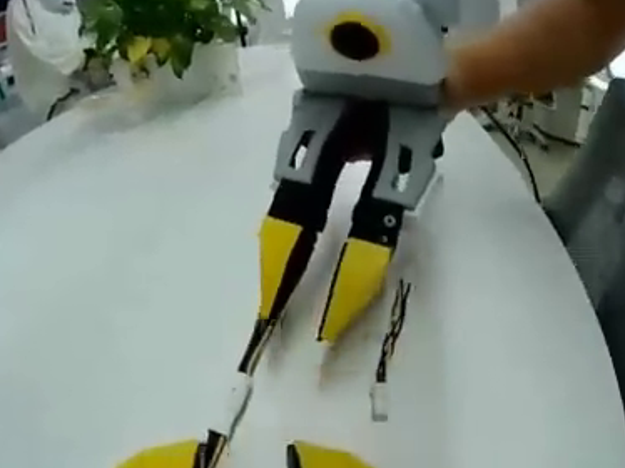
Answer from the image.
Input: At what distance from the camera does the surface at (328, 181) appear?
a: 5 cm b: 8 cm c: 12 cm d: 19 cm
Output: d
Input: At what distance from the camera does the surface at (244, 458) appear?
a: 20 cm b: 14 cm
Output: b
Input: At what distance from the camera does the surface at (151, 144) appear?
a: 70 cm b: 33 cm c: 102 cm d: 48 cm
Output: d
